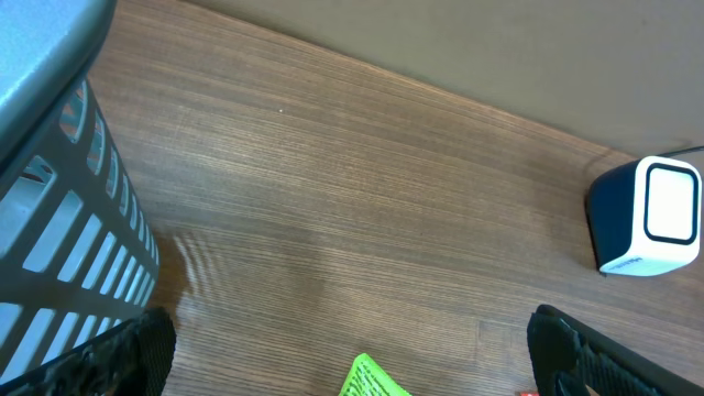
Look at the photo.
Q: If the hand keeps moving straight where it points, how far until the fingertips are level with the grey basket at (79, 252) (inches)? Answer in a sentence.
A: That'd be 2.2 inches.
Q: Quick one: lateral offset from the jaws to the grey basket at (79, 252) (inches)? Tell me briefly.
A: 4.6 inches left.
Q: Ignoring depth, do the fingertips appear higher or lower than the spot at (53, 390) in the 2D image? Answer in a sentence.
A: In the 2D image, the fingertips appear higher than the spot at (53, 390).
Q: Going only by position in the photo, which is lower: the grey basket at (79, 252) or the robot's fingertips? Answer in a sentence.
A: In the photo, the robot's fingertips appear lower than the grey basket at (79, 252).
